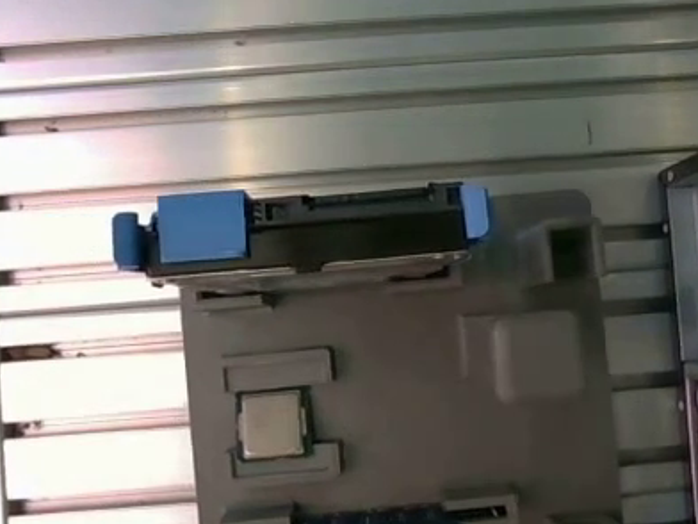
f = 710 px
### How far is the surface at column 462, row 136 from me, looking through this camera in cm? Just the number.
37.8

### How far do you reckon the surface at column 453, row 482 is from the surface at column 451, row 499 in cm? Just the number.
1.4

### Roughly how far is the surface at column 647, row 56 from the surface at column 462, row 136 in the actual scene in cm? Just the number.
11.1

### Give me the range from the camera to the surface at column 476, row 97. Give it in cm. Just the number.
38.0

